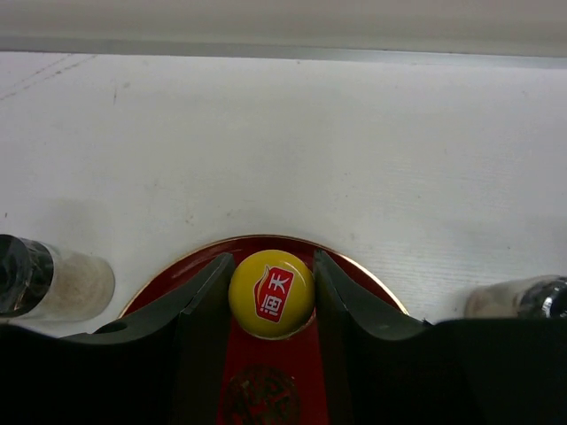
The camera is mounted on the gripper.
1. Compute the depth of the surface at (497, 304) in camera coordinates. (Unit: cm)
26.1
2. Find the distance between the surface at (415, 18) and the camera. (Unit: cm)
37.2
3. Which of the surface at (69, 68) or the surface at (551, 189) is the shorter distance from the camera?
surface at (551, 189)
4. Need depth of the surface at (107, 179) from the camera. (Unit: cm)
39.1
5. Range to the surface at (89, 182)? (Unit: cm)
39.3
